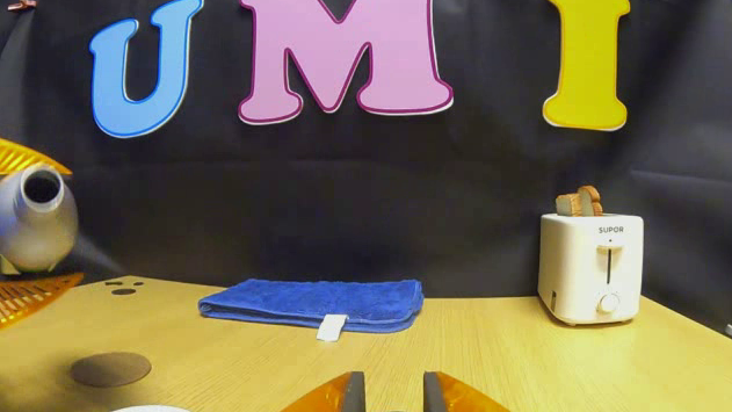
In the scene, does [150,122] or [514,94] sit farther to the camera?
[150,122]

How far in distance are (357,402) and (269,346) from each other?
1.262 feet

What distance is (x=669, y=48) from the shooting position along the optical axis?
447 mm

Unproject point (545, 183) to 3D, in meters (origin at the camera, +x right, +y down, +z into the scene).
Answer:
(0.315, -0.046, 0.599)

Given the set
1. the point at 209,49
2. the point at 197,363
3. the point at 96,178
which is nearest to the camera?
the point at 197,363

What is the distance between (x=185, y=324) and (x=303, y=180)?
357 millimetres

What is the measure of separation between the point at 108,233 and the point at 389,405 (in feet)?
2.78

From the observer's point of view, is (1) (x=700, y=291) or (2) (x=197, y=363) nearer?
(2) (x=197, y=363)

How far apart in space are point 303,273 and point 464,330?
1.175 feet

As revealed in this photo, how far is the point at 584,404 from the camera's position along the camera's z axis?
238mm

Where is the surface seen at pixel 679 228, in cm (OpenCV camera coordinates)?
(54.9, 3.9, 48.2)

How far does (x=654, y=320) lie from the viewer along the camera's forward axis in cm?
39.3

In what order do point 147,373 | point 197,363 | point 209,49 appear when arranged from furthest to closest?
1. point 209,49
2. point 197,363
3. point 147,373

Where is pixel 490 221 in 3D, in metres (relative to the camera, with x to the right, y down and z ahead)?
(0.221, 0.030, 0.634)

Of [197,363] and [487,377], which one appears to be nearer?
[487,377]

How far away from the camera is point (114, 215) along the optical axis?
0.77 meters

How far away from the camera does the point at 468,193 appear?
631mm

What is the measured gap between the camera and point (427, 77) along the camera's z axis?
0.59 meters

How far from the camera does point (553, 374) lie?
311mm

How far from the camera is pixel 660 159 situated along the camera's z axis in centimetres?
49.8

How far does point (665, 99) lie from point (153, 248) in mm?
1122

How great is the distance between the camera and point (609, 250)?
399 millimetres

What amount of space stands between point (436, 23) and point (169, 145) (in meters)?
0.59
